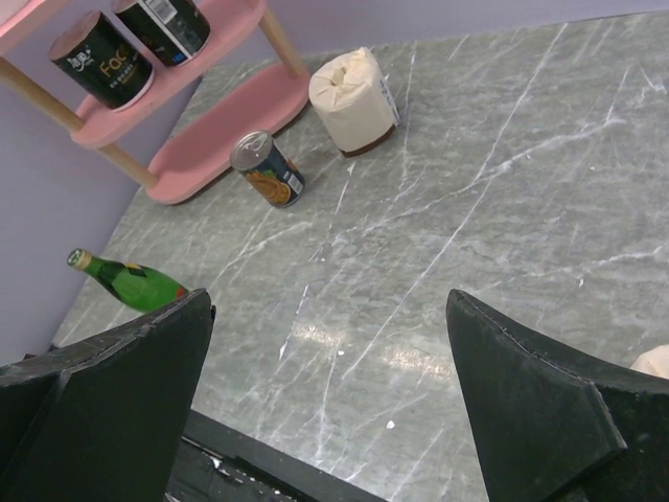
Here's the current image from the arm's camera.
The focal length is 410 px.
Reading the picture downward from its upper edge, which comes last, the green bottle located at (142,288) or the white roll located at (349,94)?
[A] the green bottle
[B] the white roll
[A]
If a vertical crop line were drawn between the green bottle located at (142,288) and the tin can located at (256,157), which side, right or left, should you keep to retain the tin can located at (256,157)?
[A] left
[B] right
[B]
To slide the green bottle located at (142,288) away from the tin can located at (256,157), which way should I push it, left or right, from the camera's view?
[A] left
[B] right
[A]
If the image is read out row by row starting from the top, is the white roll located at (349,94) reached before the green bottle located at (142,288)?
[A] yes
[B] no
[A]
